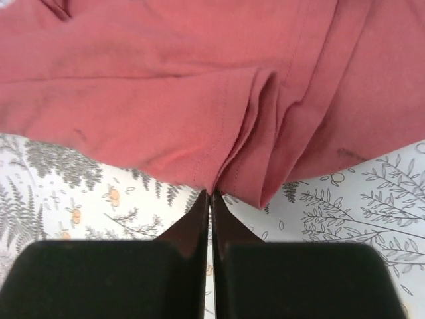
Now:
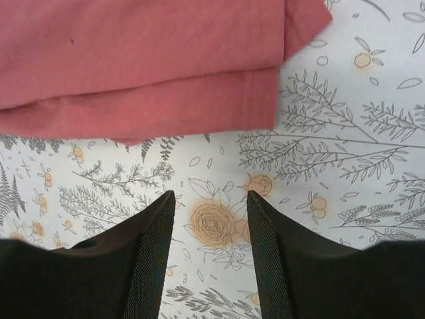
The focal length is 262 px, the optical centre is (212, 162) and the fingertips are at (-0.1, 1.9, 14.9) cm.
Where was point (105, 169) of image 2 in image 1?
[141, 218]
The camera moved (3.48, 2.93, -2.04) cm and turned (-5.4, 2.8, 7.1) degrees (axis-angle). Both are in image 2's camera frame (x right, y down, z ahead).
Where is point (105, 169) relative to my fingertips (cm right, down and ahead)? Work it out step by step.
In image 1: (141, 218)
Lens distortion: small
With the camera's turn undone = (141, 218) rotated by (5.4, -2.8, -7.1) degrees = (134, 202)
Parallax in y = 202 − 169 = 33 px
Pixels from centre = 202 − 162 = 40 px
Depth = (focal length × move down − pixels from centre × move ahead) / parallax = (262 × 2.93 − 40 × (-2.04)) / 33 = (767.66 − (-81.6)) / 33 = 849.26 / 33 = 25.7 cm
Right of the camera = (x − centre x) × depth / focal length = (105 − 212) × 25.7 / 262 = -10.5 cm
Down from the camera = (y − centre y) × depth / focal length = (169 − 162) × 25.7 / 262 = 0.7 cm
From the fingertips = (right, down, depth) − fingertips = (-10.5, 0.7, 25.7) − (-0.1, 1.9, 14.9) = (-10.4, -1.2, 10.8) cm
If I closed now, would that point be between the fingertips? no
